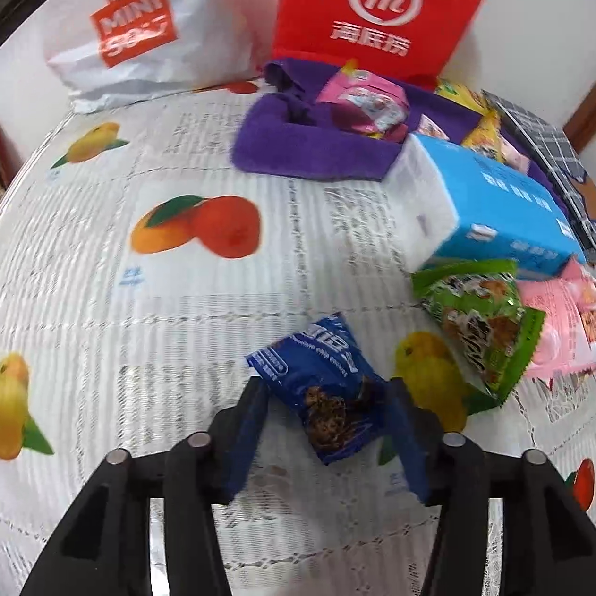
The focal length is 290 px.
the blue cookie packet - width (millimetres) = 36
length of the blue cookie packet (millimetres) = 56
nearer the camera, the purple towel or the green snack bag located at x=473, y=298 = green snack bag
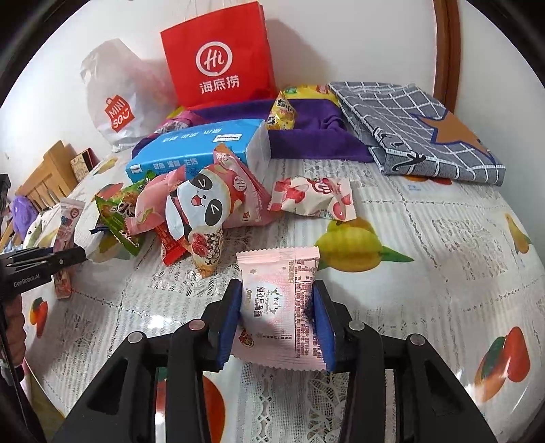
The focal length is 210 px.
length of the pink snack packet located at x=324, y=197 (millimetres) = 68
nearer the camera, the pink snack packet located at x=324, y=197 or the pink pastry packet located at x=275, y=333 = pink pastry packet
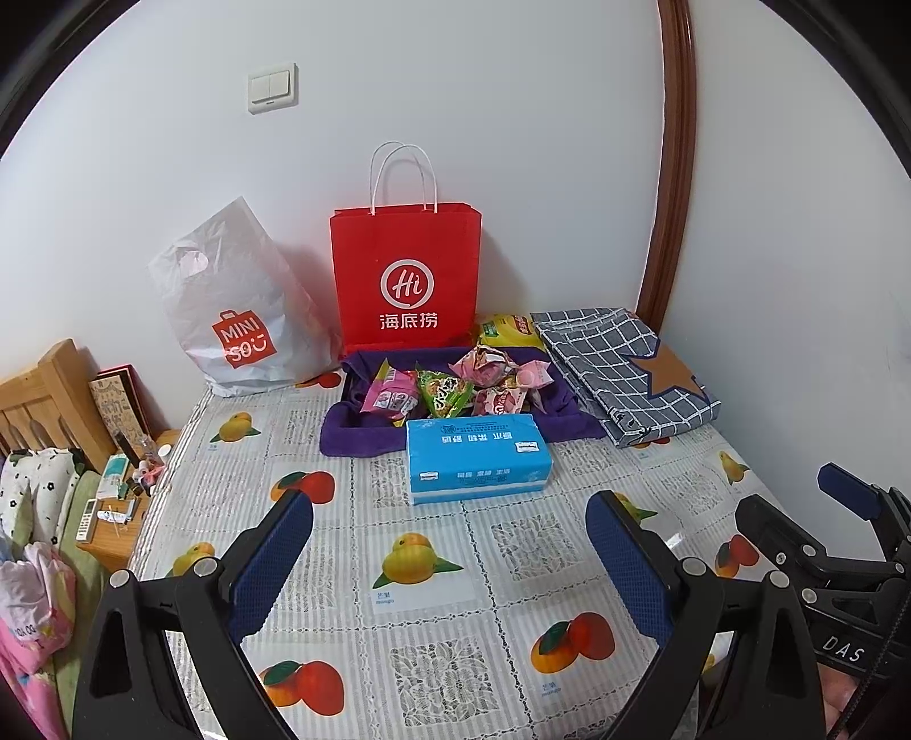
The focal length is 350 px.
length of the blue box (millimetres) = 152
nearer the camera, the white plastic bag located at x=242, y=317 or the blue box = blue box
